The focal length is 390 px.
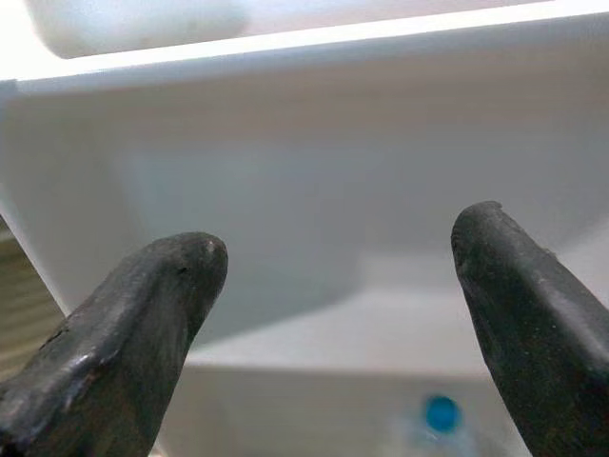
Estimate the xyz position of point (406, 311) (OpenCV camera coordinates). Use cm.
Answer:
(7.6, 6.5, 28.8)

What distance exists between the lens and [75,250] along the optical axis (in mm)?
238

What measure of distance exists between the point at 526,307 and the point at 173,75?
153 mm

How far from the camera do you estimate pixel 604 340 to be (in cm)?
5.6

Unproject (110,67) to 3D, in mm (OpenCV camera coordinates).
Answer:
(-82, -67, 162)

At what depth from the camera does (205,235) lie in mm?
91

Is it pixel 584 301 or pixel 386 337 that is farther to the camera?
pixel 386 337

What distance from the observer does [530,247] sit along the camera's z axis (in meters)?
0.075

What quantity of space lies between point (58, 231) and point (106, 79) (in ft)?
0.353

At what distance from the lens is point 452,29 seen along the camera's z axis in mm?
134

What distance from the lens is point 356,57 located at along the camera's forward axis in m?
0.145

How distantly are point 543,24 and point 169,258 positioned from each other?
140 mm

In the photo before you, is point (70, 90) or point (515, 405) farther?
point (70, 90)

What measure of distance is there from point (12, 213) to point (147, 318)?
190 millimetres

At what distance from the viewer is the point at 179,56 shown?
15.6 centimetres

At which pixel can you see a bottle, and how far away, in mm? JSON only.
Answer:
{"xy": [441, 419], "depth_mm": 337}

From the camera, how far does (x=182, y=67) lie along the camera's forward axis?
0.156 meters

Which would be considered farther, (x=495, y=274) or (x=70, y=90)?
(x=70, y=90)
